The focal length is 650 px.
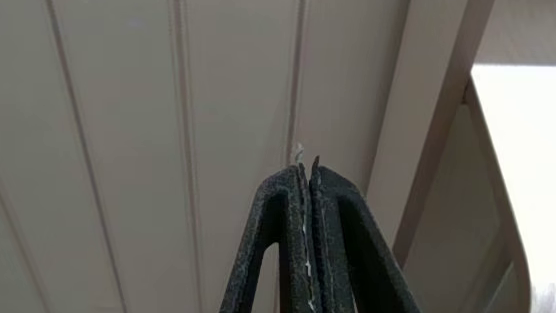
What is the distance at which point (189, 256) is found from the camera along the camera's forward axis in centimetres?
91.5

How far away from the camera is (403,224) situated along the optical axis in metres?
0.685

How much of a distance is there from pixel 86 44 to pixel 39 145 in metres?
0.159

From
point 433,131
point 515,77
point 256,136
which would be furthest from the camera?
point 256,136

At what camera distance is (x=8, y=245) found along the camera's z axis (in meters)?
0.869

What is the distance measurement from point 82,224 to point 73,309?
0.750 feet

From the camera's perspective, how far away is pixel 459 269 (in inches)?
35.61

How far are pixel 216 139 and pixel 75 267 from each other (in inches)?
13.05

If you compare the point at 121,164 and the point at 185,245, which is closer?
the point at 121,164

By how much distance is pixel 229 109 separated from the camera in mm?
718

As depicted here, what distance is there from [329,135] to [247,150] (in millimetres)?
96

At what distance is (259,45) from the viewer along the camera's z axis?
0.660m

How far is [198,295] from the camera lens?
0.994 m

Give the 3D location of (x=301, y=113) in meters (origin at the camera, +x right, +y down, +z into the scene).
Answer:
(0.025, -0.046, 0.726)

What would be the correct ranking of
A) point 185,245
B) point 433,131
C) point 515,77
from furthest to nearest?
point 185,245
point 433,131
point 515,77

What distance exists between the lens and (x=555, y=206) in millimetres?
413

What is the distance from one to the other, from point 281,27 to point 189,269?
435mm

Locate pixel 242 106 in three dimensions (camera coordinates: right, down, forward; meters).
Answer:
(-0.039, -0.053, 0.715)

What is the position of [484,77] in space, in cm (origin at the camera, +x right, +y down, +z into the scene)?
(15.5, -5.8, 50.3)

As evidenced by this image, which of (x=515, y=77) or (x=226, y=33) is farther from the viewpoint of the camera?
(x=226, y=33)

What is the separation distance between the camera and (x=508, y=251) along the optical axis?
1.429 ft

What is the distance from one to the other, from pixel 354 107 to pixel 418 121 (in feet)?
0.434

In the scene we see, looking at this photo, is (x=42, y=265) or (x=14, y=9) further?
(x=42, y=265)
